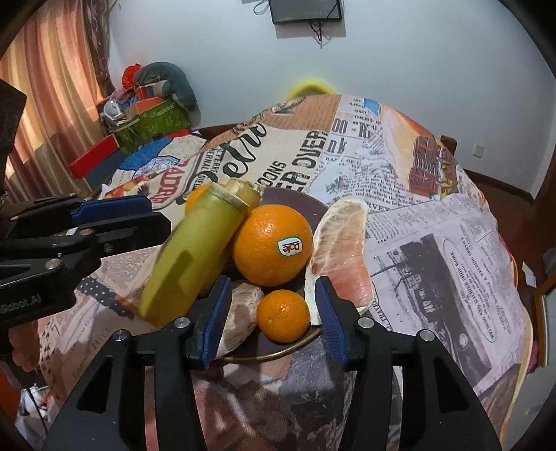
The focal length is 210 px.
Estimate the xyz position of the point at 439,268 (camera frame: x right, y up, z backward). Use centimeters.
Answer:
(17.2, -3.9, -16.8)

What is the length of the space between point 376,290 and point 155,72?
70.06 inches

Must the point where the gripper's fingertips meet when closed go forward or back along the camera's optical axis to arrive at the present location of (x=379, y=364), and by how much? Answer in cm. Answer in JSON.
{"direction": "back", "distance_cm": 7.6}

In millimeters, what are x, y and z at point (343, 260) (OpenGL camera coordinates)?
(53, -23, -153)

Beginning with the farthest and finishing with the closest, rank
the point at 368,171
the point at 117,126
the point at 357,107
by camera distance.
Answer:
1. the point at 117,126
2. the point at 357,107
3. the point at 368,171

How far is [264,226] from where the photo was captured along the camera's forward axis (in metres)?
0.15

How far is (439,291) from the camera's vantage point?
0.500 ft

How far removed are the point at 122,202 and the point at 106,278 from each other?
0.16m

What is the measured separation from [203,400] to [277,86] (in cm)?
150.2

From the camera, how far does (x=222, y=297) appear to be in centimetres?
9.6

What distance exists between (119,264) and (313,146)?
367 millimetres

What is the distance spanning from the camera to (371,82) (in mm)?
959

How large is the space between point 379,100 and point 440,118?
444 mm

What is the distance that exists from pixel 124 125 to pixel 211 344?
1.74 m

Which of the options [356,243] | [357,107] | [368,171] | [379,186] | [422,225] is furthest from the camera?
[357,107]

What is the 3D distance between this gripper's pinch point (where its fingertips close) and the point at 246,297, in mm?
33

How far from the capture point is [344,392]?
0.11 metres

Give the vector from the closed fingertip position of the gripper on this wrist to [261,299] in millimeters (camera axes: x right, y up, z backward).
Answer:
(-9, -16, -28)

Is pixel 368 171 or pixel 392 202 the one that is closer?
pixel 392 202

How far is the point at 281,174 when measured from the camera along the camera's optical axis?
33.2 centimetres

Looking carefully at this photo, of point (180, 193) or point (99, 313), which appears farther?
point (180, 193)

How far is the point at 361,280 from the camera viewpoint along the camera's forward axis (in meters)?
0.14

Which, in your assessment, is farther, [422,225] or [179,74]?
[179,74]

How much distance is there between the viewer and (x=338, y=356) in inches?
2.71

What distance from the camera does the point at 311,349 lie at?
0.14 metres

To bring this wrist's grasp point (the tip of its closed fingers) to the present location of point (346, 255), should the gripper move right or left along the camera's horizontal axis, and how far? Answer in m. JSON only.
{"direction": "right", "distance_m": 0.055}

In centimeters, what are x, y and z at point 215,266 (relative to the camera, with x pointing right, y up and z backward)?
(-4.2, -2.7, -15.6)
